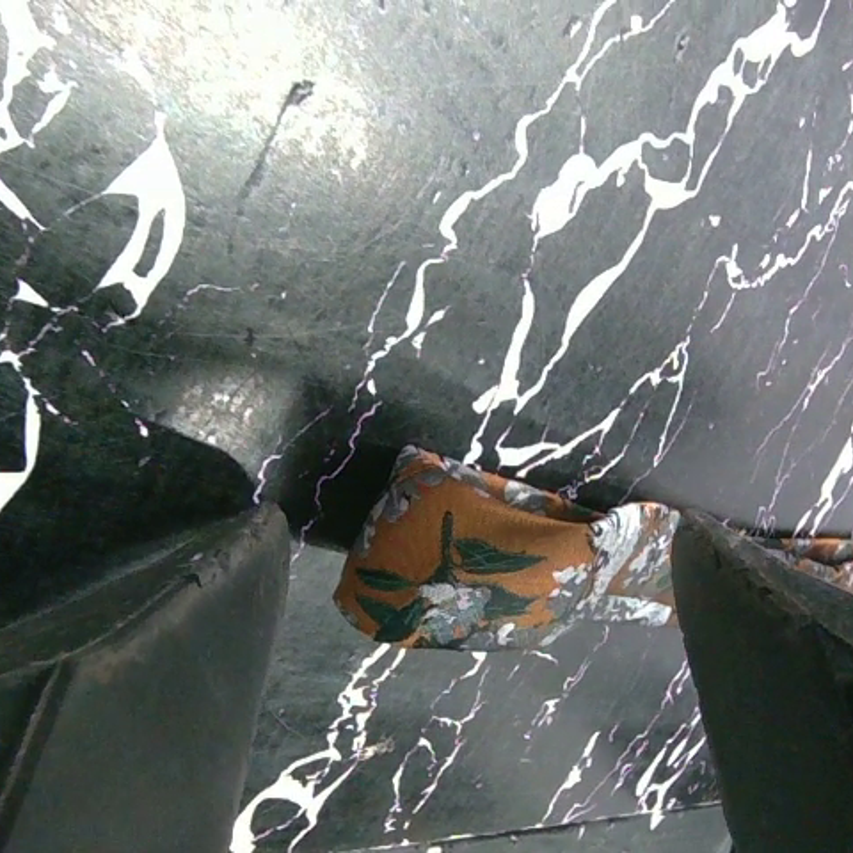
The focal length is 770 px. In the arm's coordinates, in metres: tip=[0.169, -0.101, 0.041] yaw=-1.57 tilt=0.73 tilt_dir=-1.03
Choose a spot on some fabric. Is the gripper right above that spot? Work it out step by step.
Fabric: pixel (489, 564)
Going straight down, the gripper lands at: (471, 521)
Gap right in the image ~ 0.000 m
Gap up in the image ~ -0.008 m
Image right, in the arm's axes = (cos(yaw), sin(yaw)) = (cos(-1.57), sin(-1.57)) = (0.001, -1.000)
Image up, in the arm's axes = (-sin(yaw), cos(yaw)) = (1.000, 0.001)
Move = gap right * image right + gap up * image up = 0.000 * (0.001, -1.000) + (-0.008) * (1.000, 0.001) = (-0.008, 0.000) m
New position = tip + move = (0.169, -0.101) + (-0.008, 0.000) = (0.161, -0.101) m
Distance to move = sqrt((-0.008)**2 + 0.000**2) = 0.008 m
Lined up (within 0.02 m)? 0.008 < 0.02, so yes
